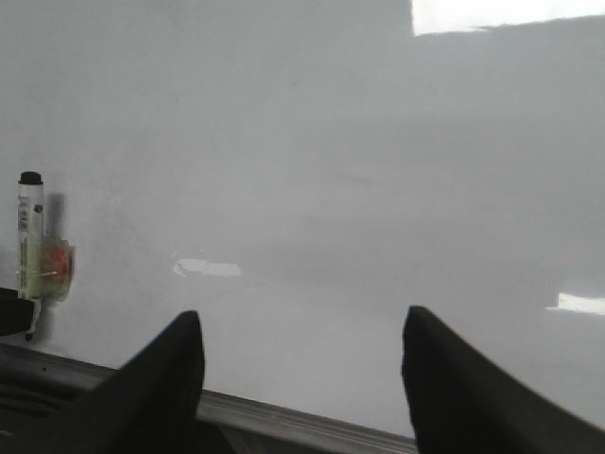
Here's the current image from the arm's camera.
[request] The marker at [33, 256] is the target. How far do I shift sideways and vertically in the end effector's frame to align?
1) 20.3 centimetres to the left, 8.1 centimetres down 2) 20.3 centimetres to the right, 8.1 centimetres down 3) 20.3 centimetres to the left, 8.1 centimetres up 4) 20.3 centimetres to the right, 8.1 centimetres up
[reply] 1)
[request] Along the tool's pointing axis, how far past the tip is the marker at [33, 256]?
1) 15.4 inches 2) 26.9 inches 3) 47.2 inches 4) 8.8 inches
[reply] 4)
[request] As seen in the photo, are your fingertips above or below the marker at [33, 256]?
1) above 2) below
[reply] 2)
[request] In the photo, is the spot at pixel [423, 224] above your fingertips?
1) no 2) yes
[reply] 2)
